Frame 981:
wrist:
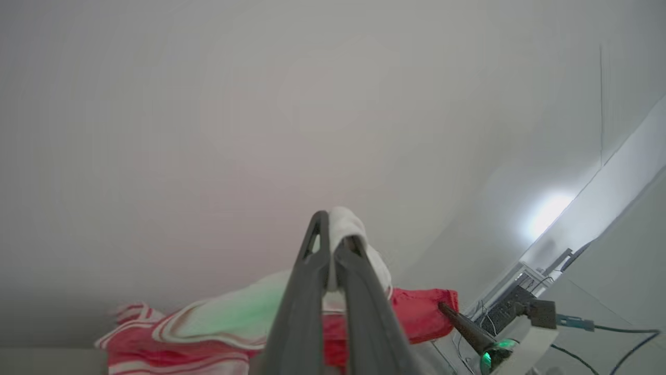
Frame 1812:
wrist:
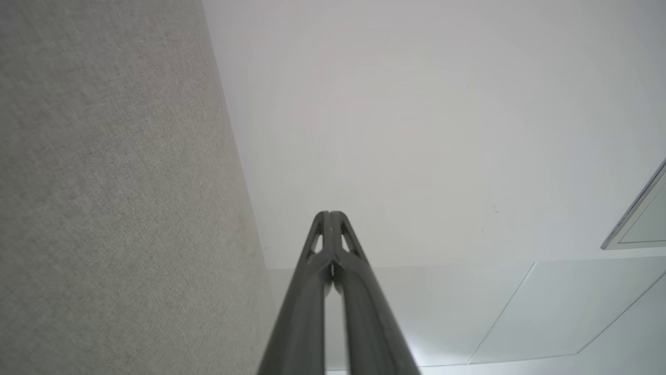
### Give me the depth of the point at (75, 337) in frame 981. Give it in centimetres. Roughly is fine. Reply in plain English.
Estimated at 34 cm.

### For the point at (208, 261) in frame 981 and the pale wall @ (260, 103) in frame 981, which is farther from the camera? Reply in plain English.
Looks like the point at (208, 261) in frame 981.

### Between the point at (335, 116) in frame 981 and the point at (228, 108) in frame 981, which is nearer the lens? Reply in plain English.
Going with the point at (228, 108) in frame 981.

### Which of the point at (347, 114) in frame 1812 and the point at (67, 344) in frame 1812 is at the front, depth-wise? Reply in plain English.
That would be the point at (67, 344) in frame 1812.

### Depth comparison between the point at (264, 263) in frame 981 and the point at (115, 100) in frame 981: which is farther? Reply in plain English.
The point at (264, 263) in frame 981 is further.

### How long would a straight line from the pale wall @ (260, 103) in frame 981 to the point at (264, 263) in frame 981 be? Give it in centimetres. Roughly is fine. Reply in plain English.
Roughly 26 cm in a straight line.

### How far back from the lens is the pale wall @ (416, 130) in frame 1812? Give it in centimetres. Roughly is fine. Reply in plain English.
About 58 cm from the camera.

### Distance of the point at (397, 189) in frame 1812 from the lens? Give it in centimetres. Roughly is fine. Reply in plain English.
68 cm or so.

